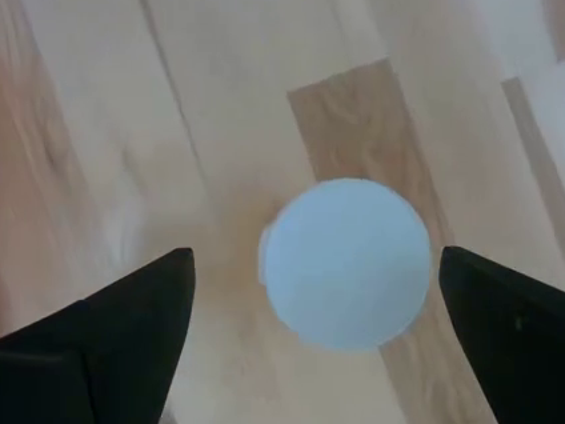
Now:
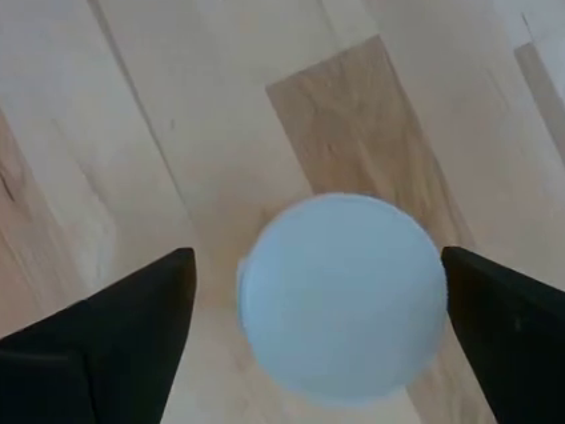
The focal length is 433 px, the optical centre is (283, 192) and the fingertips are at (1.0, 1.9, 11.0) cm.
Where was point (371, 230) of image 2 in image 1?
[374, 211]
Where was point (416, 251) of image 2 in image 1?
[410, 232]
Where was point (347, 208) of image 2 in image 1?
[356, 192]
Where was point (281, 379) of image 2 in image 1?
[293, 327]
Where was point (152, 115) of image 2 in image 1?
[186, 110]
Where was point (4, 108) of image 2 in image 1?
[56, 85]
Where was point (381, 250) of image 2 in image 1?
[381, 228]
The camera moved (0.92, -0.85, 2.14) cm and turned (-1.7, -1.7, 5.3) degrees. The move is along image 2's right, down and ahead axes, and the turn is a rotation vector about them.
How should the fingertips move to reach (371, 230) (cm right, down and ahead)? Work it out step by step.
Same point in image 1: (374, 211)
Lens distortion: small
With the camera's turn undone = (374, 211) rotated by (1.7, 1.7, -5.3) degrees = (388, 189)
Shift in y = 189 - 230 = -41 px
Pixels from centre = 189 - 192 = -3 px
Depth = (focal length * move down - pixels from centre * move ahead) / shift = (433 * (-0.85) - (-3) * 2.14) / (-41) = (-368.05 - (-6.42)) / (-41) = -361.63 / (-41) = 8.8 cm
Right of the camera = (x - centre x) * depth / focal length = (371 - 283) * 8.8 / 433 = 1.8 cm
Down from the camera = (y - centre y) * depth / focal length = (230 - 192) * 8.8 / 433 = 0.8 cm
Offset = (right, down, depth) - fingertips = (1.8, 0.8, 8.8) - (1.0, 1.9, 11.0) = (0.8, -1.1, -2.2) cm
If I closed now, would that point be between the fingertips? maybe
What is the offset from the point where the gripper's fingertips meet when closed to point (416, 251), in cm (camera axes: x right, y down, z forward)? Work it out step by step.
Same point in image 1: (410, 232)
Lens distortion: small
With the camera's turn undone = (410, 232) rotated by (1.7, 1.7, -5.3) degrees = (426, 207)
Shift in y = 207 - 251 = -44 px
Pixels from centre = 207 - 192 = 15 px
Depth = (focal length * move down - pixels from centre * move ahead) / shift = (433 * (-0.85) - 15 * 2.14) / (-44) = (-368.05 - 32.1) / (-44) = -400.15 / (-44) = 9.1 cm
Right of the camera = (x - centre x) * depth / focal length = (416 - 283) * 9.1 / 433 = 2.8 cm
Down from the camera = (y - centre y) * depth / focal length = (251 - 192) * 9.1 / 433 = 1.2 cm
Offset = (right, down, depth) - fingertips = (2.8, 1.2, 9.1) - (1.0, 1.9, 11.0) = (1.8, -0.7, -1.9) cm
If I closed now, would that point be between the fingertips? maybe
